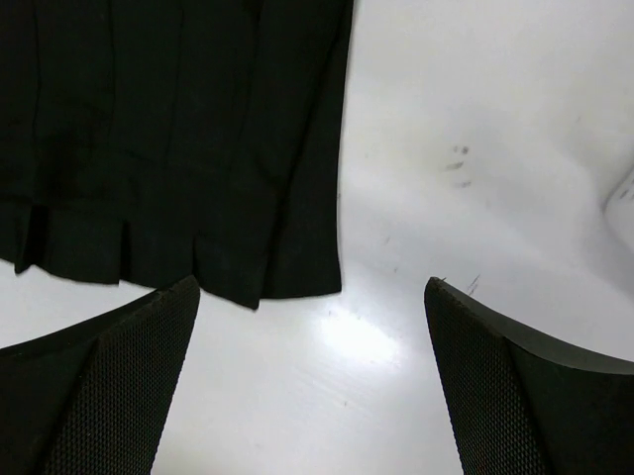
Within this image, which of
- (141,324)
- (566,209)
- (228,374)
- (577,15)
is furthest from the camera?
(228,374)

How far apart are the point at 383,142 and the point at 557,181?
0.385 feet

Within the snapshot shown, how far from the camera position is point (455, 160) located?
0.254m

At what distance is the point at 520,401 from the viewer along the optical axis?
75 mm

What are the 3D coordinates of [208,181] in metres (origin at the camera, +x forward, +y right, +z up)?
(0.253, -0.077, 0.035)

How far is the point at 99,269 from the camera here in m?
0.271

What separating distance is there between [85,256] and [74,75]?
119mm

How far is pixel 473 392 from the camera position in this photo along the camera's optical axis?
10.0 centimetres

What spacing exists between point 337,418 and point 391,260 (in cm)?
14.5

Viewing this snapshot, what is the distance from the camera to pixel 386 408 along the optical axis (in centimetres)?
31.5

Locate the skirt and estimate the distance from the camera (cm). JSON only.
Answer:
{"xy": [178, 148], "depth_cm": 24.8}

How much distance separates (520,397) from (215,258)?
0.227m

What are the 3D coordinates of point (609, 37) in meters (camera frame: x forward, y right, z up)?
(0.227, 0.168, 0.117)

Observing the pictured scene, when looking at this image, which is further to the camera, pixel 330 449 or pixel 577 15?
pixel 330 449

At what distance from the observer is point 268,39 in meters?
0.227

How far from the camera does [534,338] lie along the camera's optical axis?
8.7 centimetres

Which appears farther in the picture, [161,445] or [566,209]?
[161,445]

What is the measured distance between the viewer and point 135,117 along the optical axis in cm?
24.4
